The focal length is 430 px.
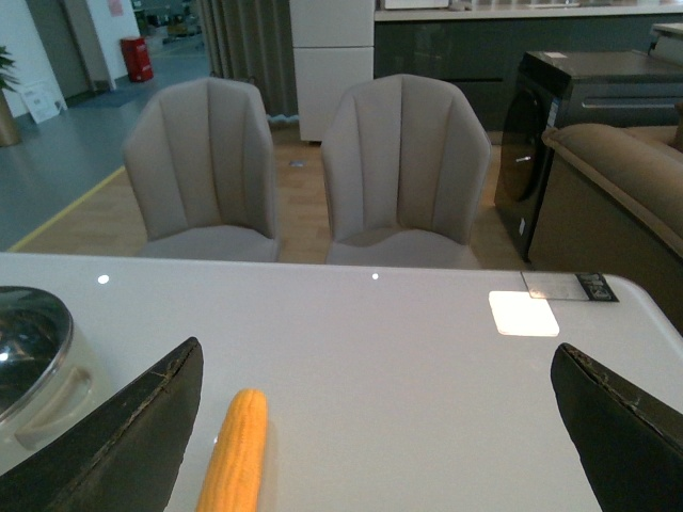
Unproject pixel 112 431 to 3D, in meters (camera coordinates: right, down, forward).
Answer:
(-0.038, 0.028, 0.069)

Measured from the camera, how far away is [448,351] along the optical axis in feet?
1.941

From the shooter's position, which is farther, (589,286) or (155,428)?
(589,286)

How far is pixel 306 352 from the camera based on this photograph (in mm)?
589

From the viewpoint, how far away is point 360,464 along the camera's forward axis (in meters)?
0.441

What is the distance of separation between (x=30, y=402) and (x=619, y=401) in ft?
1.396

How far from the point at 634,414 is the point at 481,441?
1.460 feet

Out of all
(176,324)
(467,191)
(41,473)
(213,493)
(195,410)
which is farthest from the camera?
(467,191)

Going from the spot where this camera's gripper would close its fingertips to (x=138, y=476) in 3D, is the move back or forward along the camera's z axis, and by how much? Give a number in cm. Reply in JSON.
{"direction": "back", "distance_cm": 2.7}

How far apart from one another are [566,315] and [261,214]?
90.8 centimetres

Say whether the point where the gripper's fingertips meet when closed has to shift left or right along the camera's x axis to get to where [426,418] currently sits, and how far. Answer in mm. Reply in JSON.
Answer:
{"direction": "right", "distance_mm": 91}

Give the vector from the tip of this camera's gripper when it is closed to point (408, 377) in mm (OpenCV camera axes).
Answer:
(78, 128, 451)

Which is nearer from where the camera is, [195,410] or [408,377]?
[195,410]

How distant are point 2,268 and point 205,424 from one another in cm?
60.2

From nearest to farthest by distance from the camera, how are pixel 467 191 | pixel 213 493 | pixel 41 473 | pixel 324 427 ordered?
pixel 41 473 → pixel 213 493 → pixel 324 427 → pixel 467 191

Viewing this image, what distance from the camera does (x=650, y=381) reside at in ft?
1.779

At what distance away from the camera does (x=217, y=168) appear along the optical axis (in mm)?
1266

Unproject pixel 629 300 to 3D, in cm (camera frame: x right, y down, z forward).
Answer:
(46.0, 6.3, 67.4)

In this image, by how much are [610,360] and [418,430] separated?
29.8 cm

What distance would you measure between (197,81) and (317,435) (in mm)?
1062

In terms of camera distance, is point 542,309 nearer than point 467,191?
Yes

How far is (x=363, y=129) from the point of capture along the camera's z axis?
1.143 metres

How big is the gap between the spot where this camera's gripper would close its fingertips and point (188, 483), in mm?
403

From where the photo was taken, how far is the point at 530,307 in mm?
663

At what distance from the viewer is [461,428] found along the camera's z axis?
0.486m

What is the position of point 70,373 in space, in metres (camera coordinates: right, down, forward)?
(-0.254, 0.106, 0.394)

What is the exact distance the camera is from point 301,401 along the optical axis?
0.507 meters
